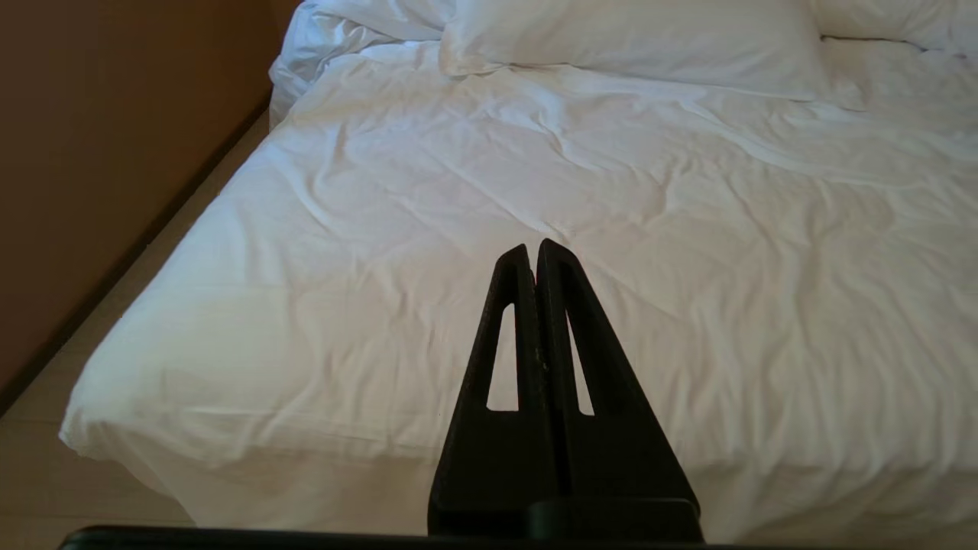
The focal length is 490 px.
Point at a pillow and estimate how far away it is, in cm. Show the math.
Position in the image: (742, 44)
Opposite edges: (448, 23), (820, 53)
Size in pixels = sqrt((820 - 448)^2 + (53 - 23)^2) = 373 px
Physical size ≈ 73.1 cm
Distance from the camera = focal length * physical size / size in pixels = 490 * 73.1 / 373 = 96.0 cm
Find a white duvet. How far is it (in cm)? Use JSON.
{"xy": [762, 218], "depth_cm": 64.1}
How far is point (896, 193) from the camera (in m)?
0.672
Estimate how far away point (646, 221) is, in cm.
64.5
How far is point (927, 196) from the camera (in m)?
0.665
